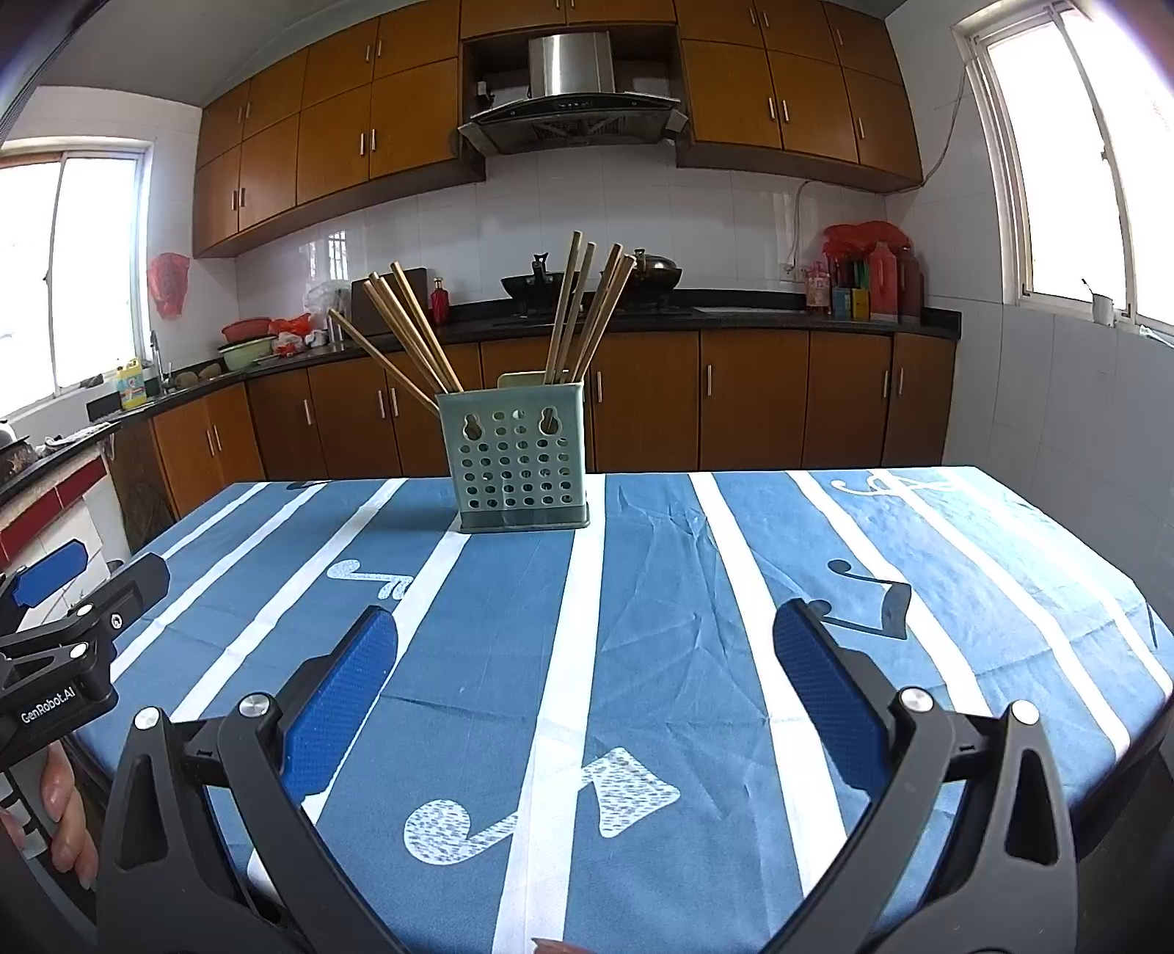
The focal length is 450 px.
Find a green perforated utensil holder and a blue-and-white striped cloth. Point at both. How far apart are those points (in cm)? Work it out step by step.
Green perforated utensil holder: pixel (515, 435), depth ≈ 39.7 cm
Blue-and-white striped cloth: pixel (588, 753), depth ≈ 20.5 cm
Offset across the image ≈ 19.1 cm
Depth offset = 39.7 − 20.5 = 19.2 cm
Distance = √(offset across the image² + depth offset²) = √(19.1² + 19.2²) = 27.1 cm
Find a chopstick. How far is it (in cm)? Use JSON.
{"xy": [625, 266], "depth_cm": 31.8}
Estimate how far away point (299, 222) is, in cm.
166.9
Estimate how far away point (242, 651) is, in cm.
25.8
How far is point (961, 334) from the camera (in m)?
1.312
